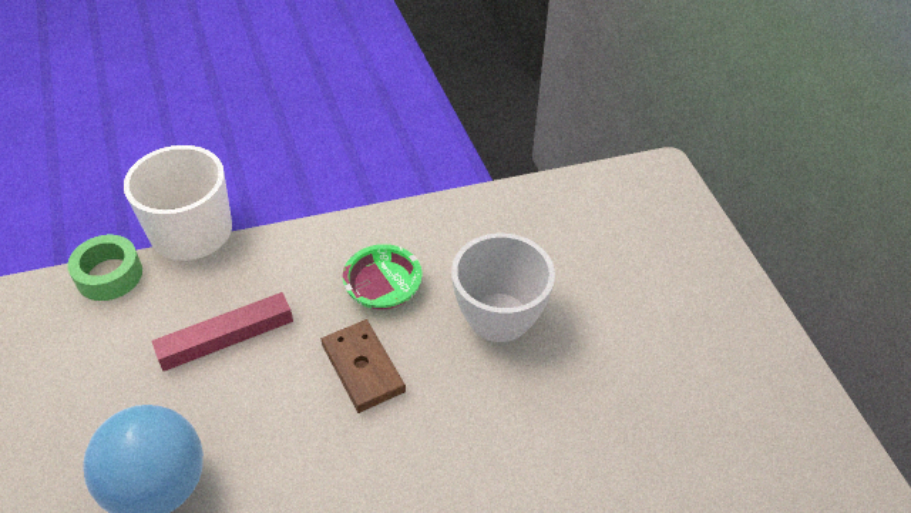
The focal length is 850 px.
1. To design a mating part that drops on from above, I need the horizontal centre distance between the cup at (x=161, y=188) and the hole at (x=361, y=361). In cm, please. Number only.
19.3
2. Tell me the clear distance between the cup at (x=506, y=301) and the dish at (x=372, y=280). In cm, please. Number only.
3.2
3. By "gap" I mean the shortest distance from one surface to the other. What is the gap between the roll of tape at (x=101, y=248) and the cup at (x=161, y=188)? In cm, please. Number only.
1.2
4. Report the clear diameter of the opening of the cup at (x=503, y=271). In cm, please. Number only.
6.2
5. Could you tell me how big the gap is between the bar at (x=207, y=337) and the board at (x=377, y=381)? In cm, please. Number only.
3.0
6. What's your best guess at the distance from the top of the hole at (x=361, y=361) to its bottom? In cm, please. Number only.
0.6
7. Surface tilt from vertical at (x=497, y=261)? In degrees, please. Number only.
13
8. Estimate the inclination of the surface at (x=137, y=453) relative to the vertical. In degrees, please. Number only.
68
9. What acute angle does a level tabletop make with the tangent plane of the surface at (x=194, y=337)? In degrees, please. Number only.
2
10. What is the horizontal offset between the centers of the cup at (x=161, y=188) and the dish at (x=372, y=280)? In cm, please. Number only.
16.4
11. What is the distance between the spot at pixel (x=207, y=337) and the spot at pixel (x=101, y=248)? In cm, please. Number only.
12.4
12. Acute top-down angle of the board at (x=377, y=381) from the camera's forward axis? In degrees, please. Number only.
29
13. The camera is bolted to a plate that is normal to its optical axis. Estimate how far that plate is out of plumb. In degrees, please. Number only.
49
